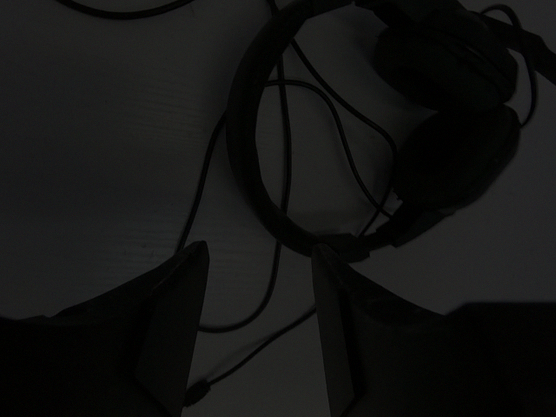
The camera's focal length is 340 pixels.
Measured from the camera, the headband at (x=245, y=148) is 185 mm away.
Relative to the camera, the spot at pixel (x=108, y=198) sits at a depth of 189 mm.
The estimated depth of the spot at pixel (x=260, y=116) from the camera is 215 mm.
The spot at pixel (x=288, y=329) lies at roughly 269 mm from the camera.
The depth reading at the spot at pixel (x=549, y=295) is 440 mm.
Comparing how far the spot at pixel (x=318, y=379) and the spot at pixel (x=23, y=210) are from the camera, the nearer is the spot at pixel (x=23, y=210).
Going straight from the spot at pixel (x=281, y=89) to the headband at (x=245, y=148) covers 55 mm.
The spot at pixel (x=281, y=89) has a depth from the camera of 214 mm.
